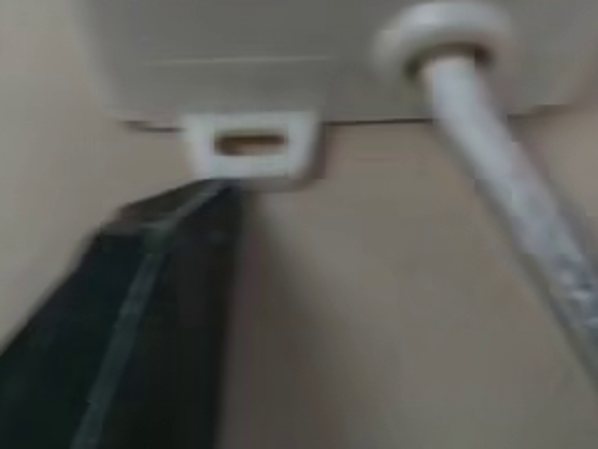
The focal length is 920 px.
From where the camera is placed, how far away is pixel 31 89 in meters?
0.118

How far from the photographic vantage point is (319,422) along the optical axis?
9.9 cm

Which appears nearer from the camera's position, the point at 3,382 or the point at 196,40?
the point at 3,382

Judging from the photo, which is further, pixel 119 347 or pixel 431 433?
pixel 431 433

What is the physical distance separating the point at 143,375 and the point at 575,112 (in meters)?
0.072

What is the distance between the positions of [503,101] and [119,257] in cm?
5.2

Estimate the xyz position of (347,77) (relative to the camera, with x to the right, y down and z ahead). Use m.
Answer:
(0.006, -0.017, 0.103)

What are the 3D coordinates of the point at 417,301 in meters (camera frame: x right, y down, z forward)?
(0.014, 0.009, 0.105)

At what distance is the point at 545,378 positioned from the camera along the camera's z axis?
9.9 cm

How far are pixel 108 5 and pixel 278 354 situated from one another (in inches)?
1.62

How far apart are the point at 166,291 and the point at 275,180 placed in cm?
3.7

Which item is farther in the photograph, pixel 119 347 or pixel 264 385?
pixel 264 385

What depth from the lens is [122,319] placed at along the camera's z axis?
71 mm

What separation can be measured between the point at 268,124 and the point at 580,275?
40 millimetres

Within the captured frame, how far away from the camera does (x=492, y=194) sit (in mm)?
101

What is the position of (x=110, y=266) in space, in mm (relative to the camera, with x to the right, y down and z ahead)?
(-15, 3, 76)

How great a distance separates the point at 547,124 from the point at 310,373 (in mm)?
44

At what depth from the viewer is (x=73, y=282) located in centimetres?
7.5

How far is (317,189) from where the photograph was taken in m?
0.111

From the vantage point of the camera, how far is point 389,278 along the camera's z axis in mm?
107

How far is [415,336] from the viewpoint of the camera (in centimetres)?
10.3
